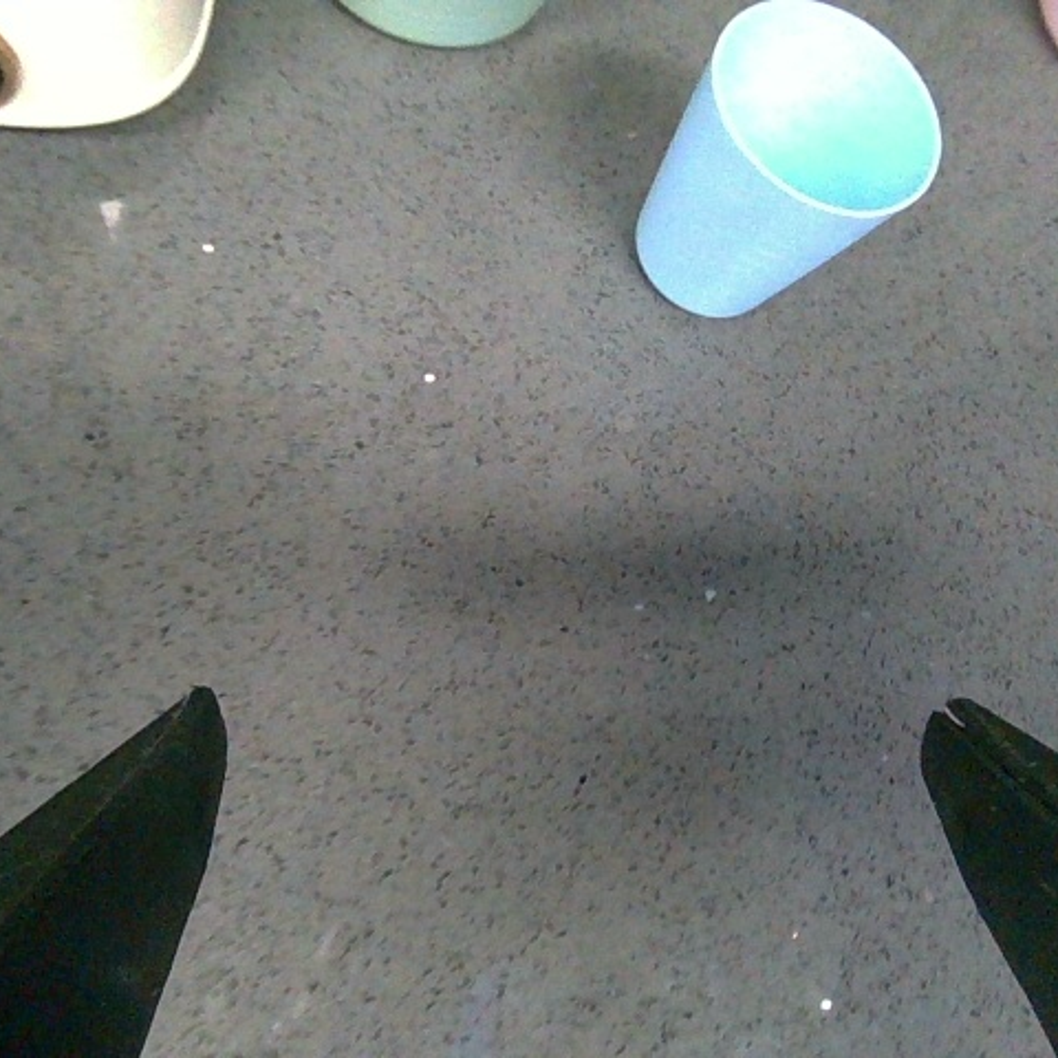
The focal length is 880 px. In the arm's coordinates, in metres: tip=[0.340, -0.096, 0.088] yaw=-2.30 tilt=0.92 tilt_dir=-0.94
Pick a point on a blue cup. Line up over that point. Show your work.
Blue cup: at (805, 142)
Where the gripper would land: (354, 813)
Error right in the picture ≈ 0.130 m
Error up in the picture ≈ 0.219 m
Picture right, in the arm's axes = (cos(yaw), sin(yaw)) = (cos(-2.30), sin(-2.30)) = (-0.666, -0.746)
Picture up, in the arm's axes = (-sin(yaw), cos(yaw)) = (0.746, -0.666)
Move = error right · picture right + error up · picture up = 0.130 · (-0.666, -0.746) + 0.219 · (0.746, -0.666) = (0.077, -0.243) m
New position = tip + move = (0.340, -0.096) + (0.077, -0.243) = (0.417, -0.339) m
Length of the move = √(0.077² + (-0.243)²) = 0.255 m
Lined up already (within 0.02 m)? 0.255 ≥ 0.02, so no
